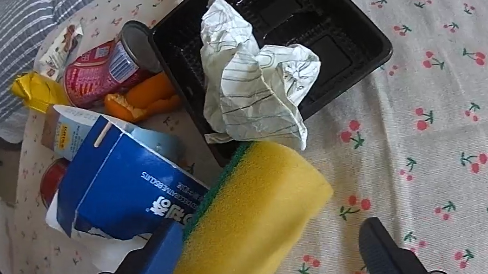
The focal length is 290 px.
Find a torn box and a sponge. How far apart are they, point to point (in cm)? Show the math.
Torn box: pixel (126, 188), depth ≈ 12.6 cm
Sponge: pixel (247, 234), depth ≈ 11.3 cm
Difference in the image plane ≈ 6.3 cm
Depth difference = 12.6 − 11.3 = 1.3 cm
Distance = √(difference in the image plane² + depth difference²) = √(6.3² + 1.3²) = 6.4 cm
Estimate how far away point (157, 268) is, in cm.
8.4
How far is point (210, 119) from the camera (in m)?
0.14
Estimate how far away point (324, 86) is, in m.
0.17
